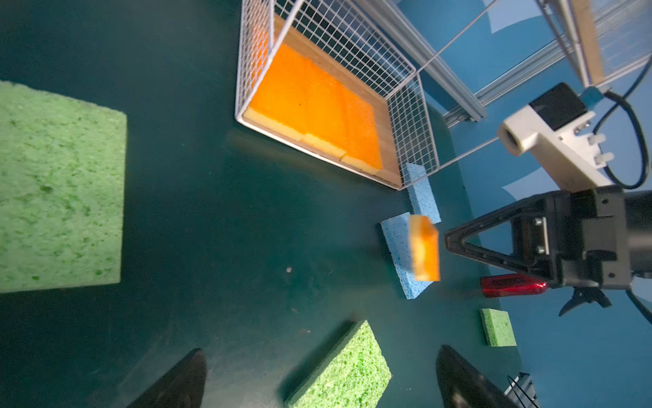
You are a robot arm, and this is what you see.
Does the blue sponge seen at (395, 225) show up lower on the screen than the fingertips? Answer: no
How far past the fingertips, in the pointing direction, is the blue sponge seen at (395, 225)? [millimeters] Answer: 255 millimeters
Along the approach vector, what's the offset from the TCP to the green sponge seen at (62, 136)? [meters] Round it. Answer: 0.09 meters
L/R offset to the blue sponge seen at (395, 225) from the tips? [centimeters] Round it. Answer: right: 12 centimeters
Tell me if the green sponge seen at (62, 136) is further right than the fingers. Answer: no
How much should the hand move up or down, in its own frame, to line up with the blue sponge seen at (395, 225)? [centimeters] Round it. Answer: down: 8 centimeters
